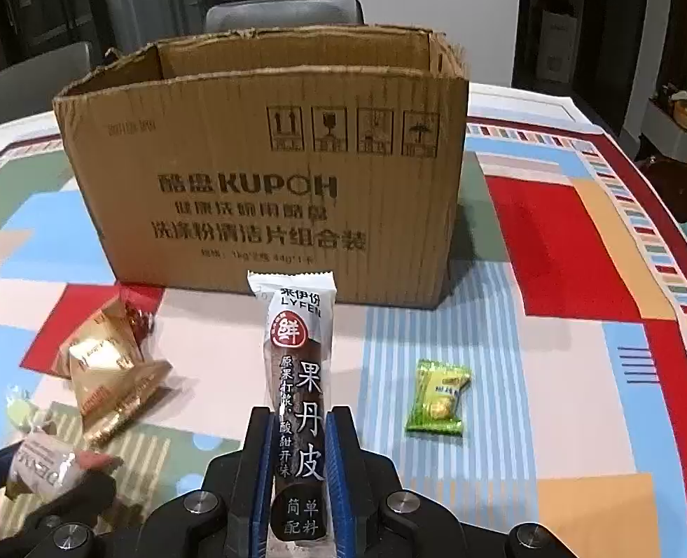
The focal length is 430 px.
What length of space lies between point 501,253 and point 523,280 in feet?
0.10

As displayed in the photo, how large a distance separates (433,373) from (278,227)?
120mm

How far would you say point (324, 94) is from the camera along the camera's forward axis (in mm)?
185

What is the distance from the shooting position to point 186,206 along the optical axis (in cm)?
23.9

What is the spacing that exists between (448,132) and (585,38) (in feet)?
11.41

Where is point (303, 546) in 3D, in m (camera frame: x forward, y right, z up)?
(0.101, -0.009, -0.073)

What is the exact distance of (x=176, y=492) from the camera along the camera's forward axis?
7.49 inches

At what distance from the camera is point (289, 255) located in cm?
25.6

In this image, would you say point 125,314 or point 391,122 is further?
point 125,314

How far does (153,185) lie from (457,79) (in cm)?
17.4

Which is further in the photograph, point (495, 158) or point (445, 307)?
point (495, 158)

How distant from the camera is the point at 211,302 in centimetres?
28.7

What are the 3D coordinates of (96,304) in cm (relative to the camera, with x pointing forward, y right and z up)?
(28.6, -18.5, -1.8)

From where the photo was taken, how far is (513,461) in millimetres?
202

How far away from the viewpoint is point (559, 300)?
0.28 metres

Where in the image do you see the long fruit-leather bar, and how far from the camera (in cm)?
[300,402], 12.3 cm

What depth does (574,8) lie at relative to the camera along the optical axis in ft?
8.35

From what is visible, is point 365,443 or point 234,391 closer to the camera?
point 365,443
